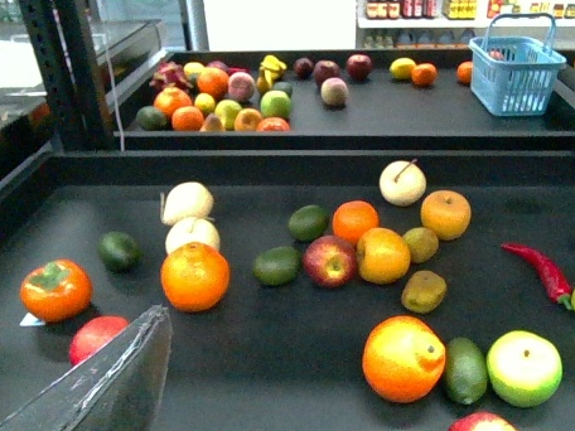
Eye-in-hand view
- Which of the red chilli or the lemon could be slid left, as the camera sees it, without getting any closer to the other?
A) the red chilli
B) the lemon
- B
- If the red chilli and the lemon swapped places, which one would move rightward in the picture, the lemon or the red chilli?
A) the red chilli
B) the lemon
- B
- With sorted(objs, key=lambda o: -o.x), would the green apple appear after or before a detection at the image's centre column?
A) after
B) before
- B
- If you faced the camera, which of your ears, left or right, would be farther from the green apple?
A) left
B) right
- B
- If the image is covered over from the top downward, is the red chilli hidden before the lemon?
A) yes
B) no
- B
